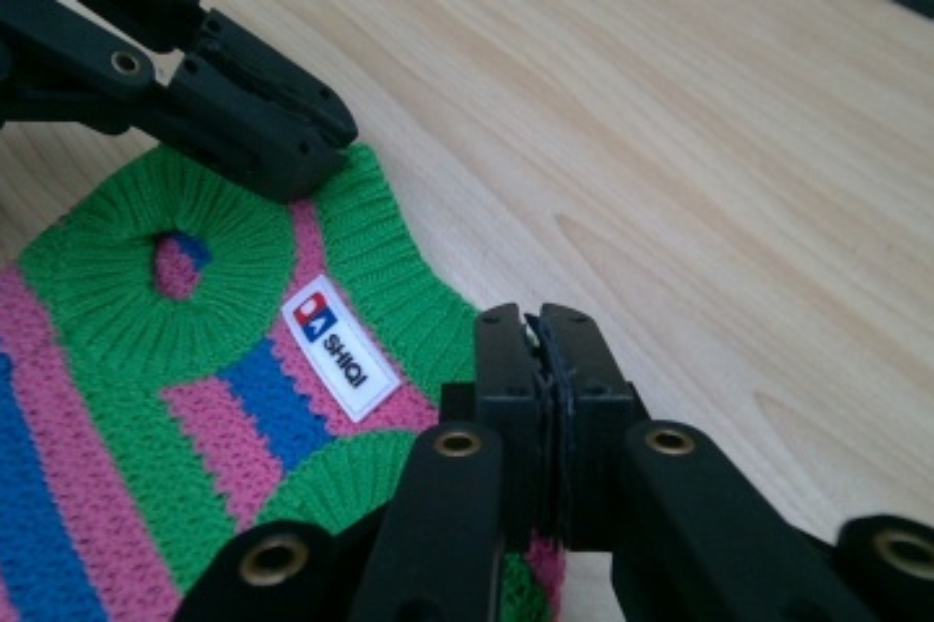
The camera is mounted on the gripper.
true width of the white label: 1.4 centimetres
